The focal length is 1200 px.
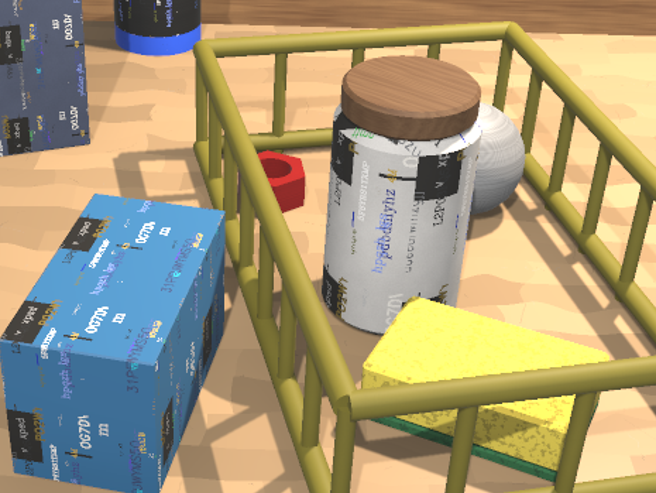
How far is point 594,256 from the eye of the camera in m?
0.679

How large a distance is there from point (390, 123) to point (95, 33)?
44.2cm

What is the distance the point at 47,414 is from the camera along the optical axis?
19.59 inches

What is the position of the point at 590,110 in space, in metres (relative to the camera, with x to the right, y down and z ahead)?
(0.145, -0.075, 0.675)

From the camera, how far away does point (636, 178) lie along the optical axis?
62.6 centimetres

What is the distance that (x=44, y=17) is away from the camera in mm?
721

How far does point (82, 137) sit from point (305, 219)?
6.53 inches

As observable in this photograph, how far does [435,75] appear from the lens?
586 mm

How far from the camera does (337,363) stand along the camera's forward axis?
472 millimetres

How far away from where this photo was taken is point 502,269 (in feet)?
2.238

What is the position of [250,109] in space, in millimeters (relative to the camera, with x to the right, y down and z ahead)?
(-54, -95, 833)

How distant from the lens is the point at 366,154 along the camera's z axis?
0.565m

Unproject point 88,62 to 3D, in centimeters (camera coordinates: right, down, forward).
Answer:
(-17.7, -13.6, 88.3)

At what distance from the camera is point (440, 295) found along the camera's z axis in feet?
2.008
